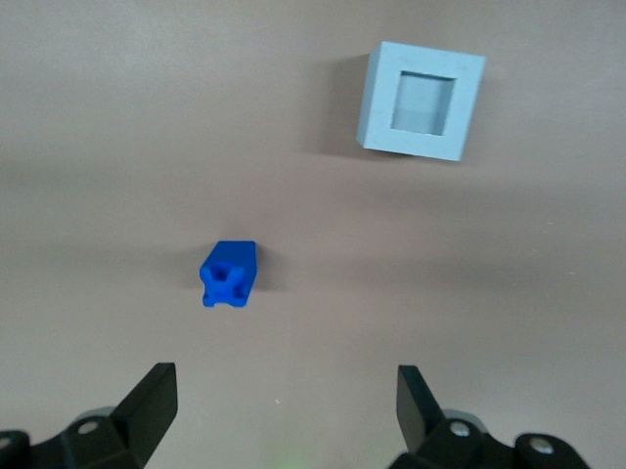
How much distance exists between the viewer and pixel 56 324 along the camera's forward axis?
1.610 ft

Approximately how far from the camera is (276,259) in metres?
0.466

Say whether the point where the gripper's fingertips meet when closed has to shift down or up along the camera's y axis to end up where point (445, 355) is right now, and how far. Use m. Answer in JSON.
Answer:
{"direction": "down", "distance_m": 0.112}

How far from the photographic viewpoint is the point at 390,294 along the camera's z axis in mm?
484

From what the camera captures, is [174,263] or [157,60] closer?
[157,60]

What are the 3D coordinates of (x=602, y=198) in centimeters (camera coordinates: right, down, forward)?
(33.9, -4.3, 44.5)

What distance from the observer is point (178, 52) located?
0.388 meters

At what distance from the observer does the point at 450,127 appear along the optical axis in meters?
0.341

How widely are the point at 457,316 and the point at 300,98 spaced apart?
337mm

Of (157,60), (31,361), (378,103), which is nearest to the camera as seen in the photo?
(378,103)

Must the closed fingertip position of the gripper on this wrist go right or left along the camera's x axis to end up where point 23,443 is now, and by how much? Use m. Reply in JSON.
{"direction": "left", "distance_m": 0.070}

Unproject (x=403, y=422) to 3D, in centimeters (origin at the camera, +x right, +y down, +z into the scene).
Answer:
(2.9, 6.4, 12.8)

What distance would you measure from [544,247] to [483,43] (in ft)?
0.831

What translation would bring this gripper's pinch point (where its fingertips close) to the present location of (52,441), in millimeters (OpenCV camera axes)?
(-58, -1, -59)

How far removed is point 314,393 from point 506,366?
0.890 ft

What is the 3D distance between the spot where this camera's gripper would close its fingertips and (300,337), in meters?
0.358

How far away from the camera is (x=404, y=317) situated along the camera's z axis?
0.495 m

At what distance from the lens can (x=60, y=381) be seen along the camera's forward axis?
0.520m

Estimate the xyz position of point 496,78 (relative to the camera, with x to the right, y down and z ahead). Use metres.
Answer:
(0.192, -0.168, 0.401)

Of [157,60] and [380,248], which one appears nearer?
[157,60]

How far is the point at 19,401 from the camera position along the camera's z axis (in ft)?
1.736

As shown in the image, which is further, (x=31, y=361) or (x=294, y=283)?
(x=31, y=361)

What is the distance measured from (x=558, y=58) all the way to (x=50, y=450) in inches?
19.78

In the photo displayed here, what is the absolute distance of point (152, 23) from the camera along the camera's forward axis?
1.245ft

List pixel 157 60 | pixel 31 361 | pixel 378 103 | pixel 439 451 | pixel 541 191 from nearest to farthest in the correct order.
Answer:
pixel 439 451 → pixel 378 103 → pixel 157 60 → pixel 541 191 → pixel 31 361

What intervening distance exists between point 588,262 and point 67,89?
25.32 inches

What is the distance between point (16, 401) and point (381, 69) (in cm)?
64.6
